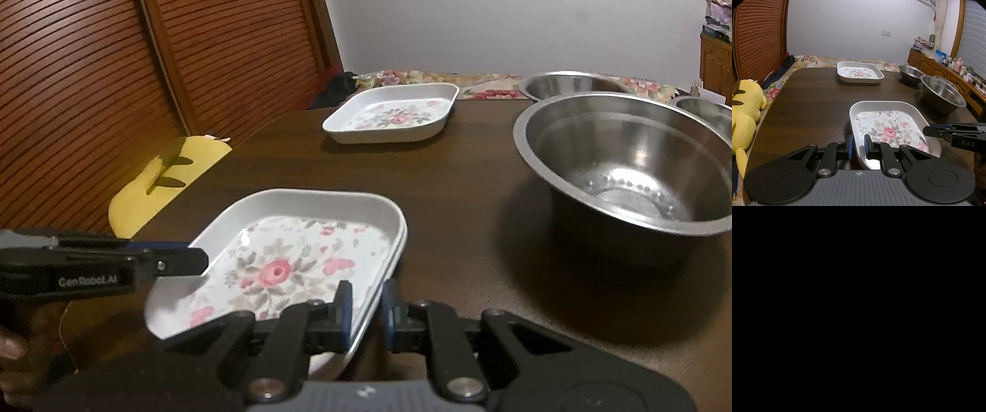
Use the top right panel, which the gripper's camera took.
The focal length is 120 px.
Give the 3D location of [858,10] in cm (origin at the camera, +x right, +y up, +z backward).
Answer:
(-4.8, 166.0, -144.4)

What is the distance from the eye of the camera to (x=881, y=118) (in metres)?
0.205

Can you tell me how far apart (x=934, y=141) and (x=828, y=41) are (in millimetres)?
2104

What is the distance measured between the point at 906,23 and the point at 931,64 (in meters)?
0.968

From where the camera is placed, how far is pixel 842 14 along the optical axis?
1.457m

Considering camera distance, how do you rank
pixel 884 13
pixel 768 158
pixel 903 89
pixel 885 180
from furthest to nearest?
pixel 884 13, pixel 903 89, pixel 768 158, pixel 885 180

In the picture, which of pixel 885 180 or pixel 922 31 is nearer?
pixel 885 180

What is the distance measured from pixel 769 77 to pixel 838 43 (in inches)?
57.69

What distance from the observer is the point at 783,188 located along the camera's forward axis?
4.1 centimetres

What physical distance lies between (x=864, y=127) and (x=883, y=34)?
2153 millimetres

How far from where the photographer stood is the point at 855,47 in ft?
6.156

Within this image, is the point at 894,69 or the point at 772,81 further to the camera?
the point at 894,69

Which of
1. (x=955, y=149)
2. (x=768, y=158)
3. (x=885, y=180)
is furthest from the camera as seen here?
(x=955, y=149)

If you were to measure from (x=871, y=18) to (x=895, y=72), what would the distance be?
70.50 inches

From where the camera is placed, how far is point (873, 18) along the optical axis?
5.153 ft

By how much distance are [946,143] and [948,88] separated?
225mm

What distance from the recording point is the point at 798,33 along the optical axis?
1.509 meters

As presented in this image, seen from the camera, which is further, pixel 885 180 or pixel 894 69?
pixel 894 69

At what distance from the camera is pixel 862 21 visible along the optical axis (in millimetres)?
1594

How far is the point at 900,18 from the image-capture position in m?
1.579

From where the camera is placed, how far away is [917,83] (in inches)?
16.44

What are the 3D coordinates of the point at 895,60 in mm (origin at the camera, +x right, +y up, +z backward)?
(693, 977, -2140)

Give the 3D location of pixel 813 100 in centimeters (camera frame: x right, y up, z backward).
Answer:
(-10.4, 2.1, -24.9)
